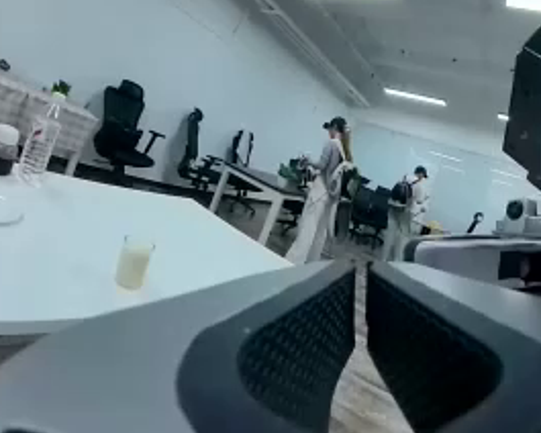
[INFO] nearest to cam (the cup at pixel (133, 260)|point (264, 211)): cup at pixel (133, 260)
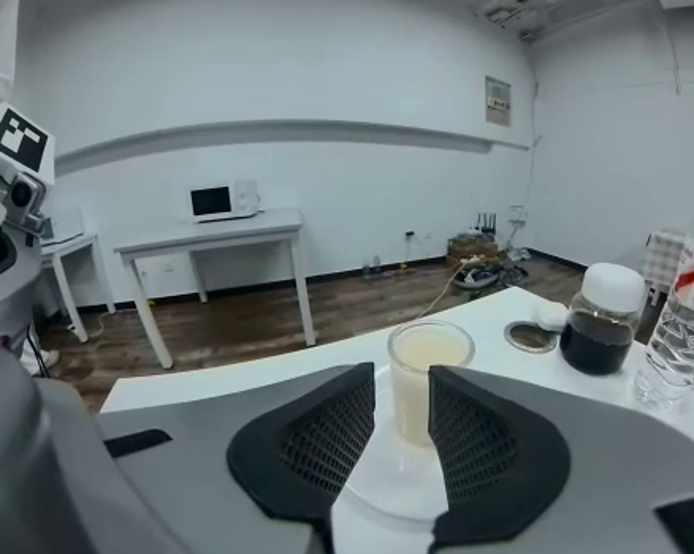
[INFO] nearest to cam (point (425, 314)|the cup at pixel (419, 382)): cup at pixel (419, 382)
